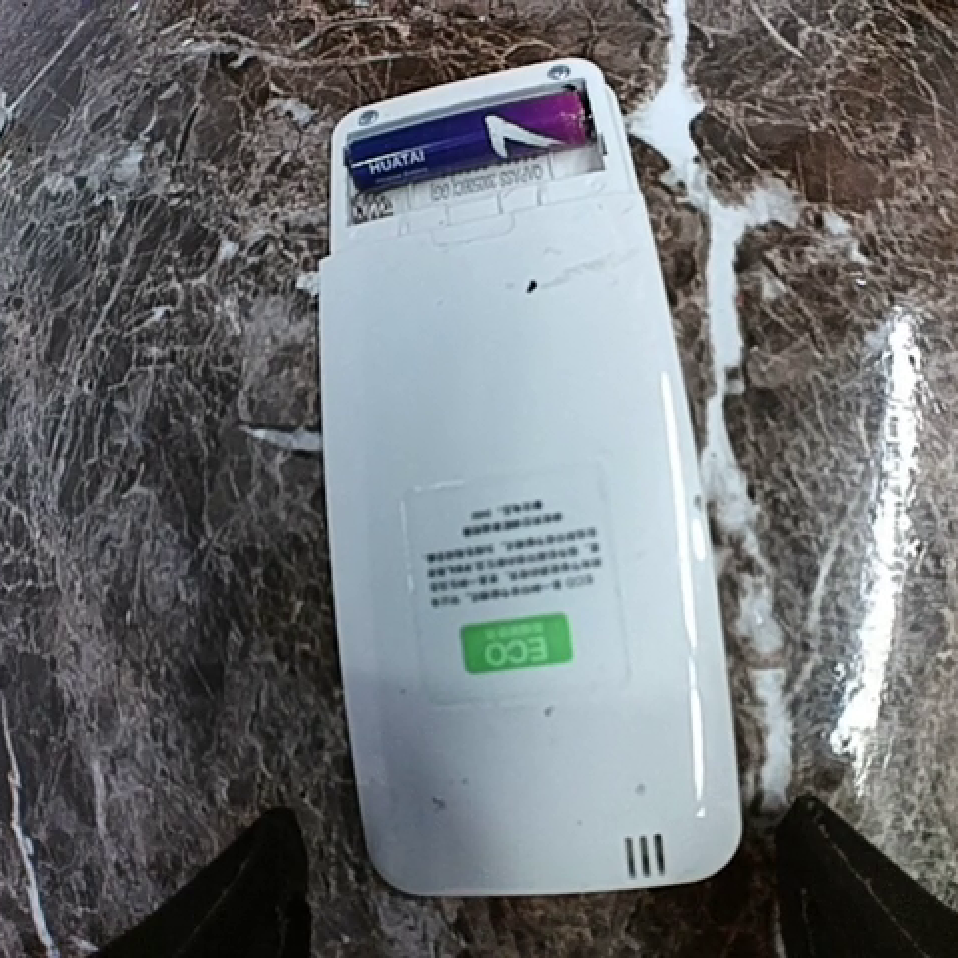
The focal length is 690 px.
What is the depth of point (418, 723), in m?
0.091
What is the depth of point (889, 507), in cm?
10.0
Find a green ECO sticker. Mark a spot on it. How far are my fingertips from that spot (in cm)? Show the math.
Where the fingertips would meet: pixel (544, 844), depth ~ 9.2 cm
Green ECO sticker: pixel (515, 643), depth ~ 9.0 cm
Ahead = object depth - fingertip depth = 9.0 - 9.2 = -0.2 cm
Right of the fingertips ~ -0.4 cm
Down from the fingertips ~ -3.2 cm
Straight-line distance = sqrt(ahead**2 + right**2 + down**2) = sqrt((-0.2)**2 + (-0.4)**2 + (-3.2)**2) = 3.2 cm
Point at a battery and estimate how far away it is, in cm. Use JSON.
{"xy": [537, 124], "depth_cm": 10.9}
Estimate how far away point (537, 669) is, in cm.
8.9
